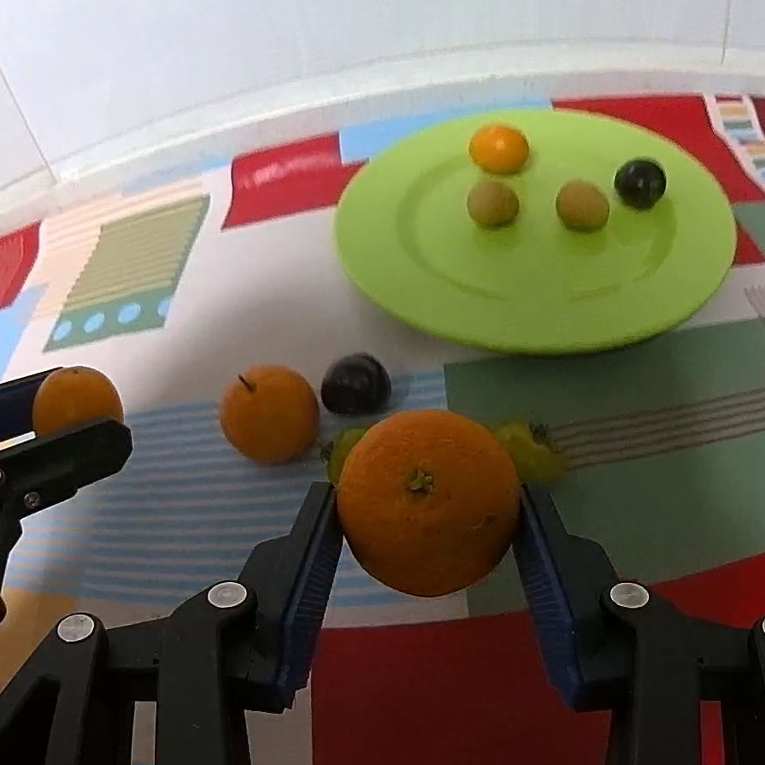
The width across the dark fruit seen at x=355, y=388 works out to 28 mm.
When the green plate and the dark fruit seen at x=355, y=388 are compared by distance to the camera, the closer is the dark fruit.
